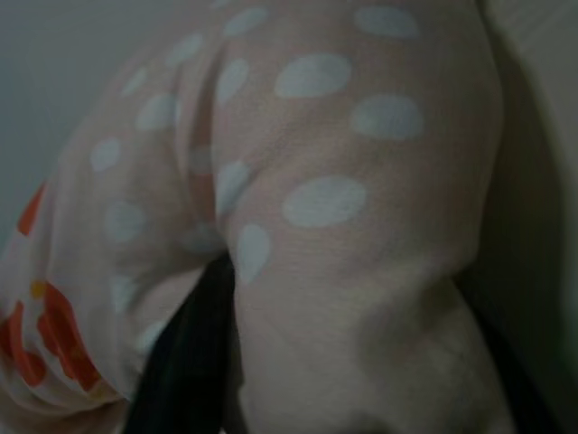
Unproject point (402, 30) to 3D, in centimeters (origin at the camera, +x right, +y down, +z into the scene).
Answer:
(2.2, -3.7, 7.6)

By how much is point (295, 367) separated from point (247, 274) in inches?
0.76

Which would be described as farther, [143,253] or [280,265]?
[143,253]

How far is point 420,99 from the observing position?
0.230ft

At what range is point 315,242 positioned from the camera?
65 mm

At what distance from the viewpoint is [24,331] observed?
0.399ft

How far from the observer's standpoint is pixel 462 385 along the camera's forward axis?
0.062m

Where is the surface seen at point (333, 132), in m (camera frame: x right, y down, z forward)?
(0.007, -0.014, 0.068)

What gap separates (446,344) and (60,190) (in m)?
0.108

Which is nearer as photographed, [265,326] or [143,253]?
[265,326]

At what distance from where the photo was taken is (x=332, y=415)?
0.062 m

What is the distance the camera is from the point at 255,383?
70 millimetres

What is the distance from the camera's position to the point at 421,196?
65 mm

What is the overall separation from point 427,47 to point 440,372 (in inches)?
2.45

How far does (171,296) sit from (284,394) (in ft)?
0.143

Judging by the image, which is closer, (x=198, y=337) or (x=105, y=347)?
(x=198, y=337)

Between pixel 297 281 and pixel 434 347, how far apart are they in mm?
26

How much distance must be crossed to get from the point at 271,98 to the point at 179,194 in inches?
1.45

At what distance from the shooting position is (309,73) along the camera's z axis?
0.233 feet

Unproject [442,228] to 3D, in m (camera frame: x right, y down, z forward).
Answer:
(0.026, 0.003, 0.064)

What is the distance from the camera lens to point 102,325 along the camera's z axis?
0.354 ft
